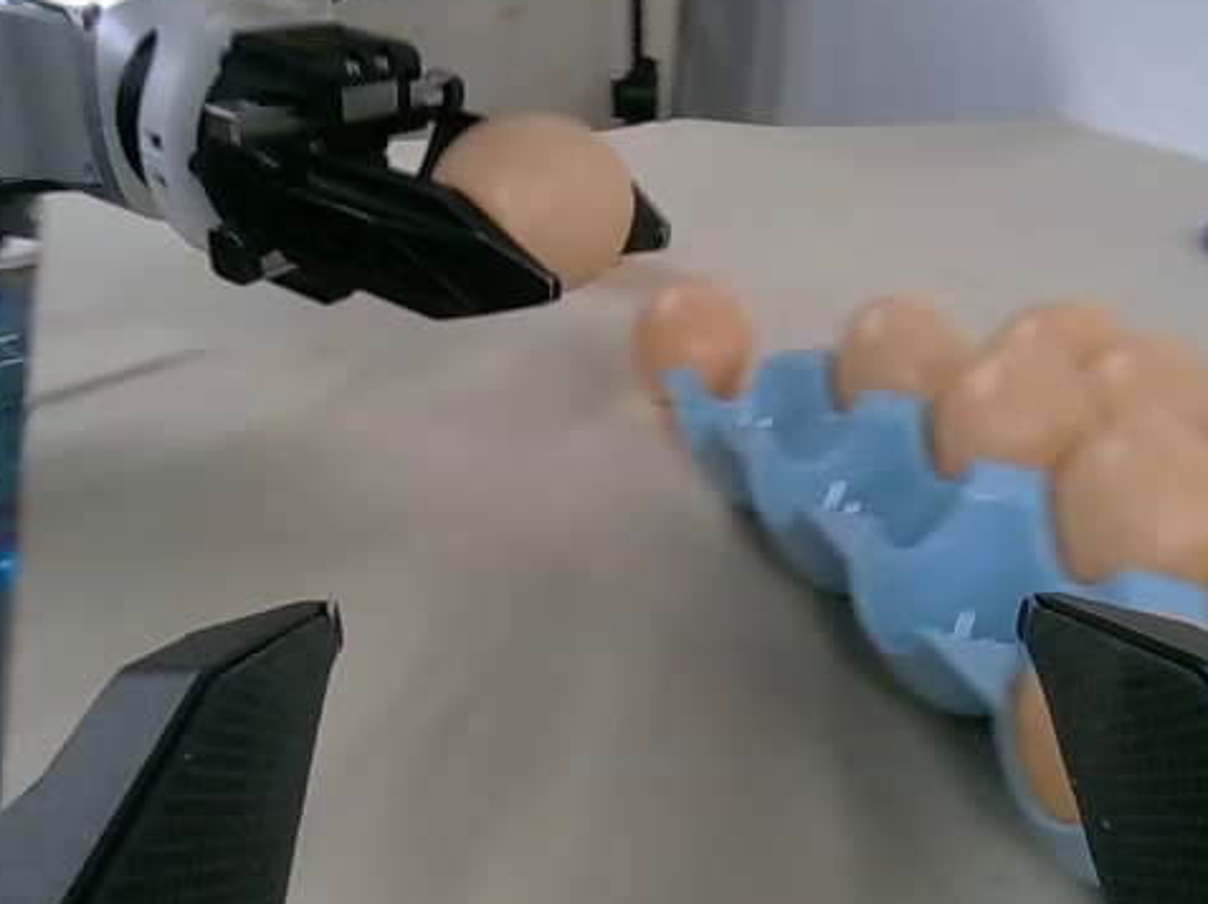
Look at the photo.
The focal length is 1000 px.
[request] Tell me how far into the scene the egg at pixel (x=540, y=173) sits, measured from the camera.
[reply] 24.3 cm
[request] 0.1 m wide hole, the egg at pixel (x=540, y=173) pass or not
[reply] yes
